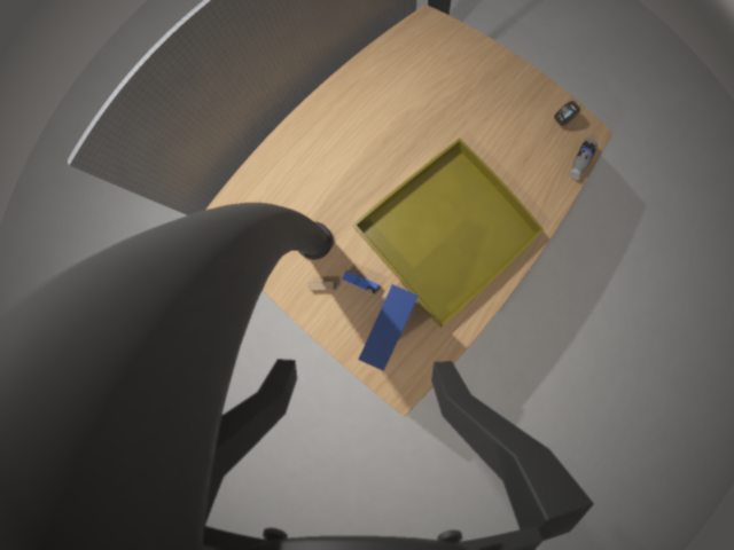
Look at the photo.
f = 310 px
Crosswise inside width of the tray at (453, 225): 28.6 centimeters
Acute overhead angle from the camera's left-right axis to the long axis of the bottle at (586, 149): 52 deg
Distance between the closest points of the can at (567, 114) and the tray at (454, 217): 29.0 centimeters
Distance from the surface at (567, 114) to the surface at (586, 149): 11.0 centimeters
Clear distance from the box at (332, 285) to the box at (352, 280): 2.1 centimeters
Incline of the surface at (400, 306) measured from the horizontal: 0 deg
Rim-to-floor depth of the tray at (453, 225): 3.8 centimeters
